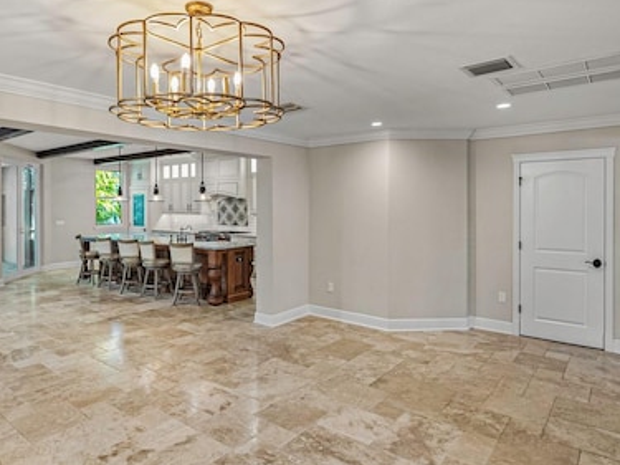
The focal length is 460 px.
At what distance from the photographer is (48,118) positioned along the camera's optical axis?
137 inches

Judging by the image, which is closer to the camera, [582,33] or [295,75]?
[582,33]

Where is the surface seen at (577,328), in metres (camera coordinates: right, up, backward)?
(2.90, -1.04, -5.54)

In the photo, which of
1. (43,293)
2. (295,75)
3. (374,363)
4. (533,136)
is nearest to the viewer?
(295,75)

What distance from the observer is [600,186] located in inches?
211

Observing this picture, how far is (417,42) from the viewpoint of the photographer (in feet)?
9.24

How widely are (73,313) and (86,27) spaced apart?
499 centimetres

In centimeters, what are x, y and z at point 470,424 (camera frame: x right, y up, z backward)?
(111, -136, -349)

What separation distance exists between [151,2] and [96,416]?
9.35 ft

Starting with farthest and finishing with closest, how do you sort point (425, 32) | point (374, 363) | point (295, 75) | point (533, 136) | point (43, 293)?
point (43, 293) → point (533, 136) → point (374, 363) → point (295, 75) → point (425, 32)

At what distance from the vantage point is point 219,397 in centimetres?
368

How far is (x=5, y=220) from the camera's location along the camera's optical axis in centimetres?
939

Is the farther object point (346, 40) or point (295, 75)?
point (295, 75)

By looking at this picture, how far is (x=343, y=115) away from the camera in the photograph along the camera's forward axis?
189 inches

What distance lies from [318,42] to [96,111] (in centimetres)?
221

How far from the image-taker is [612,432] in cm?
350

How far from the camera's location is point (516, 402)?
391 centimetres

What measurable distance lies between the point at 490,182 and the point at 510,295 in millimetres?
1386

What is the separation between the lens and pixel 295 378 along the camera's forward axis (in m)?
4.18

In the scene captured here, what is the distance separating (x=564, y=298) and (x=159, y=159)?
8.65 meters

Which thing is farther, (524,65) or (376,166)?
(376,166)

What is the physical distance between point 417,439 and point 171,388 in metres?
1.98

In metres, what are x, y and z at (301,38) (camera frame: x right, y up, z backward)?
(-0.06, 1.13, -2.63)
